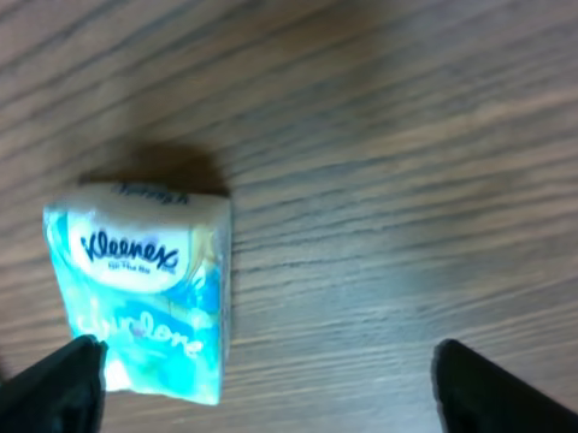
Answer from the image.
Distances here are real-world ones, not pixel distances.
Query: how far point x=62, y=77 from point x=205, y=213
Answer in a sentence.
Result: That's roughly 5.8 cm.
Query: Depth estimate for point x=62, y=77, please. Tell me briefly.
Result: Estimated at 11.3 cm.
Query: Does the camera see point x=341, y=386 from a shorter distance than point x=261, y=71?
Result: no
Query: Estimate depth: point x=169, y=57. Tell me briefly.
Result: About 11.0 cm from the camera.
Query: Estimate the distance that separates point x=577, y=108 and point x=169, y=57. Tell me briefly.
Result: About 12.0 cm.
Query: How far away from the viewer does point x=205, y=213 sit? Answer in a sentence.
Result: It's about 11.6 cm away.
